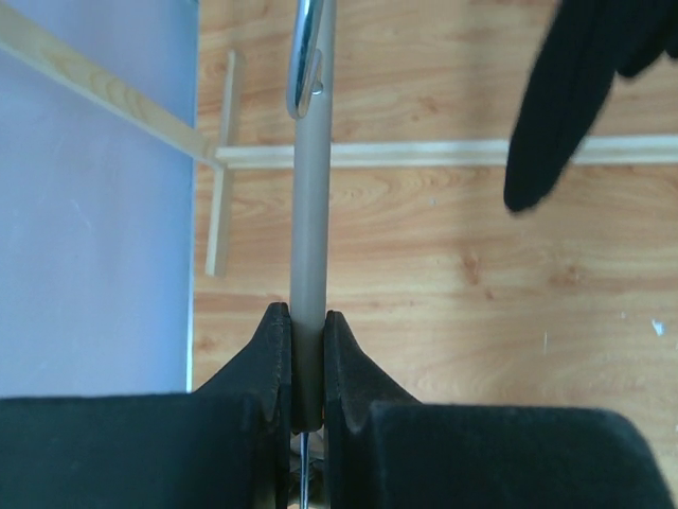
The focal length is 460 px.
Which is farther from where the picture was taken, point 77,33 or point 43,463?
point 77,33

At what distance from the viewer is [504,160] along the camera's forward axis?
0.456m

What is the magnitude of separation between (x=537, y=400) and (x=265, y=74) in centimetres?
46.7

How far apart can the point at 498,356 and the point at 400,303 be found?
0.350 ft

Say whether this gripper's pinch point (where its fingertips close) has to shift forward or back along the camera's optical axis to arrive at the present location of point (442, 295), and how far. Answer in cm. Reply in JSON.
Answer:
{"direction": "forward", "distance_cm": 32.1}

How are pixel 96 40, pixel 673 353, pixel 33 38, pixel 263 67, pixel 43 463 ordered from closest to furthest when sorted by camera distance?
pixel 43 463
pixel 33 38
pixel 673 353
pixel 96 40
pixel 263 67

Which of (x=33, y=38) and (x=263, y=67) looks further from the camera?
(x=263, y=67)

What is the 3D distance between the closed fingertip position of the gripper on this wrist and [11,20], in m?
0.287

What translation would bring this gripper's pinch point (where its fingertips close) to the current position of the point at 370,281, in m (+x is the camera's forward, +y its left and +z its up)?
(0.343, -0.041, -0.009)

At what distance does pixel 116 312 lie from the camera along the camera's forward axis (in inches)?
18.41

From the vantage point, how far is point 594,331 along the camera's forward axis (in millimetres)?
430

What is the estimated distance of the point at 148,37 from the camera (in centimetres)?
53.8

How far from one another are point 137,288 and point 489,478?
523 millimetres

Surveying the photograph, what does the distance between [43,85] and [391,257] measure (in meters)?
0.366

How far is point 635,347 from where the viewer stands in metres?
0.420

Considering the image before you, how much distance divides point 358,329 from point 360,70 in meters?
0.290

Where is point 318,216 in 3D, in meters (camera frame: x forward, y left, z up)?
(0.123, 0.006, 0.010)

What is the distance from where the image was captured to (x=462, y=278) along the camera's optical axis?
46.7 cm

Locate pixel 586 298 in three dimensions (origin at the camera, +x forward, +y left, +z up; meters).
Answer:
(0.435, -0.230, -0.041)

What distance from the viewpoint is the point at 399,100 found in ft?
1.660

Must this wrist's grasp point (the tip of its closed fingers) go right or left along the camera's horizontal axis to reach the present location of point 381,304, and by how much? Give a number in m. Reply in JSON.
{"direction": "right", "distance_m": 0.053}

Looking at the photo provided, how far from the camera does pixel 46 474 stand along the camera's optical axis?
30 mm

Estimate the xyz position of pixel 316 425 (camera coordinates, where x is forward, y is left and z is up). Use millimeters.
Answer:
(116, 6, -44)

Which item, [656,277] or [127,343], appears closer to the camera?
[656,277]

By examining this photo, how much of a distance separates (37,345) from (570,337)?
48.0cm

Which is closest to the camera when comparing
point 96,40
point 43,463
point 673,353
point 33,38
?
point 43,463

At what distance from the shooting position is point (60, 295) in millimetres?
405
